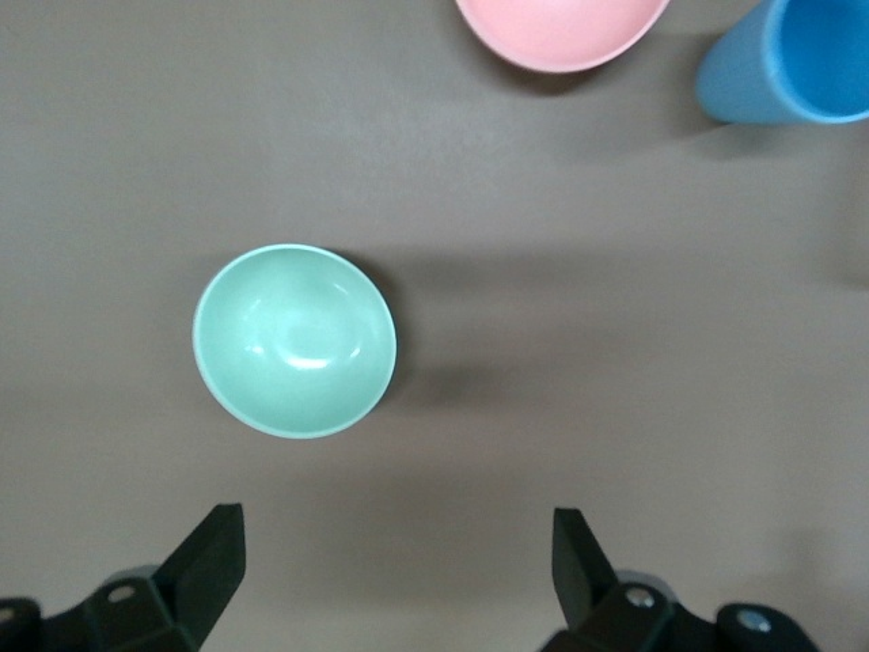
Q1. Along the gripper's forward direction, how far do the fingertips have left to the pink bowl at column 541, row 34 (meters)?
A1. It's 0.198 m.

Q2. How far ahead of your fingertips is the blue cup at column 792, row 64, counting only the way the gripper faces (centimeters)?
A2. About 19.6 cm along the axis.

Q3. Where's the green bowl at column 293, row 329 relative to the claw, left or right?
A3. My answer: left.

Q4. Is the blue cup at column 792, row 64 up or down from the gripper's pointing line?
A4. To aim directly at the blue cup at column 792, row 64, the end effector must shift, in its own frame, up.

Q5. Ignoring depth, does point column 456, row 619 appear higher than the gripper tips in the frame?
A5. No.

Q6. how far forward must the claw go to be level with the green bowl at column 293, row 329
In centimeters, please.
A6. Looks like 24.0 cm.

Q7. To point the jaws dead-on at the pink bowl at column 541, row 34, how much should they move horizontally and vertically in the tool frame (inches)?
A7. To line the gripper up with the pink bowl at column 541, row 34 in its own frame, it should move 3.1 in right and 8.9 in up.

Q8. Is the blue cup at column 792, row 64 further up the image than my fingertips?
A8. Yes.

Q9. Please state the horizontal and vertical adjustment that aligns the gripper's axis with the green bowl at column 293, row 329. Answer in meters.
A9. It's 0.096 m left and 0.031 m up in the gripper's frame.

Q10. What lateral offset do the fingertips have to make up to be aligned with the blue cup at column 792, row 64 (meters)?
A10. Something like 0.242 m right.

